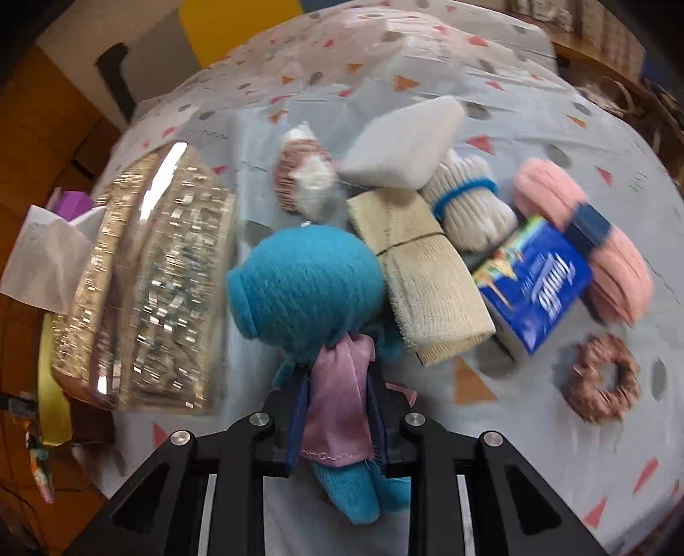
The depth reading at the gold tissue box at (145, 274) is 10.7 centimeters.
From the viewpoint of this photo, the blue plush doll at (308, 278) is 9.6 centimeters away.
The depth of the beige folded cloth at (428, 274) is 10.9 centimeters.
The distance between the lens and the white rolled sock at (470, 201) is 12.0 centimeters.
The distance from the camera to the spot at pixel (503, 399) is 11.7 centimeters.
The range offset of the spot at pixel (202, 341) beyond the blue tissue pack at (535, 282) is 4.1 centimeters.
